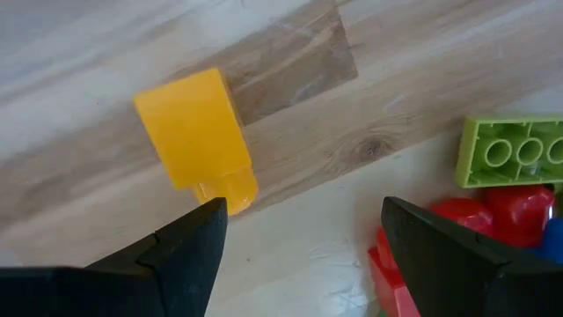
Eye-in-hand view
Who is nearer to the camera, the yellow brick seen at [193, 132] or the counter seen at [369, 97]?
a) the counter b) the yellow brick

b

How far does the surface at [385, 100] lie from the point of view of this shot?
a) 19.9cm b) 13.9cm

b

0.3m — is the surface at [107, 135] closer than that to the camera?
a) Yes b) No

a

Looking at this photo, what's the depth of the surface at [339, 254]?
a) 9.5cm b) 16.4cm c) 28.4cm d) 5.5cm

b

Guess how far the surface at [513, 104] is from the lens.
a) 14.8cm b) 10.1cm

a

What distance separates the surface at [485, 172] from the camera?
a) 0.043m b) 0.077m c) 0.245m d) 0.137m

d

